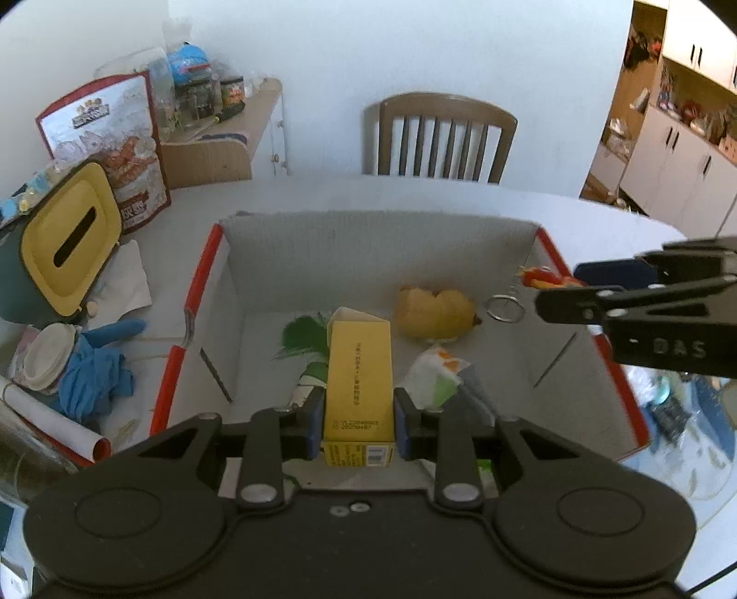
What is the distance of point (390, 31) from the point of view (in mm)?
763

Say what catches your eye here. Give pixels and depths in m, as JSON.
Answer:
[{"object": "box", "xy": [378, 240], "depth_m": 0.274}]

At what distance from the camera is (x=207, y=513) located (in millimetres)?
51

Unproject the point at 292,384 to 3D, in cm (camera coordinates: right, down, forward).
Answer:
(-5.7, 5.8, 27.4)

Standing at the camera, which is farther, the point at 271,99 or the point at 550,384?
the point at 271,99

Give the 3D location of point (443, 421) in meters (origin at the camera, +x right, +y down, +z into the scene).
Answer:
(0.024, 0.031, 0.095)

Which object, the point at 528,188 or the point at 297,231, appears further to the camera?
the point at 528,188

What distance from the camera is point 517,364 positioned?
0.29 metres

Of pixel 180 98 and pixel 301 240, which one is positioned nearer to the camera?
pixel 301 240

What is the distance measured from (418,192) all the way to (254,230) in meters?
0.31

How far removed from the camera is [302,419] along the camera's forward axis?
0.11 m

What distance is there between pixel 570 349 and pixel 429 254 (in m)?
0.14

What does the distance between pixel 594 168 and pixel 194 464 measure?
10.672ft

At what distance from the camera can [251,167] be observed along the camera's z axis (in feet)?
1.66

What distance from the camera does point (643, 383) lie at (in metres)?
0.26

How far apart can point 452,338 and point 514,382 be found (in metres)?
0.07

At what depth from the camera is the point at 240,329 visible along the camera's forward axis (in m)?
0.30

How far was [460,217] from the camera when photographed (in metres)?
0.26
